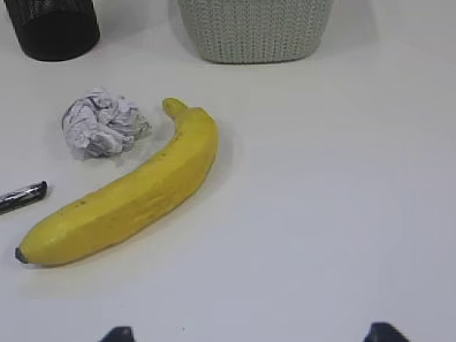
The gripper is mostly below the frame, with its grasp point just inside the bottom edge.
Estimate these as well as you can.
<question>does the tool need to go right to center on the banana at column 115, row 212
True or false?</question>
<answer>False</answer>
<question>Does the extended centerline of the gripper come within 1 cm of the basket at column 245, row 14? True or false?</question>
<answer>False</answer>
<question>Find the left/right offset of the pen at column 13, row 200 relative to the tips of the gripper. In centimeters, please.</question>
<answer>17.2 cm to the left</answer>
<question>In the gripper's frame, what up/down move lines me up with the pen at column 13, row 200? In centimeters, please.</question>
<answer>9.1 cm down</answer>
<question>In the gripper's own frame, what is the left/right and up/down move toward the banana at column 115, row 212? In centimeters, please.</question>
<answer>8.6 cm to the left and 8.2 cm down</answer>
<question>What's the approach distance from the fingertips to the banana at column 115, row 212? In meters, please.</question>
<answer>0.262 m</answer>
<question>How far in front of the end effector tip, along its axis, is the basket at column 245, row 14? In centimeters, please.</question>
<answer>42.5 cm</answer>
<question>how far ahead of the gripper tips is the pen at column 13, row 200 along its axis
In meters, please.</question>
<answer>0.306 m</answer>
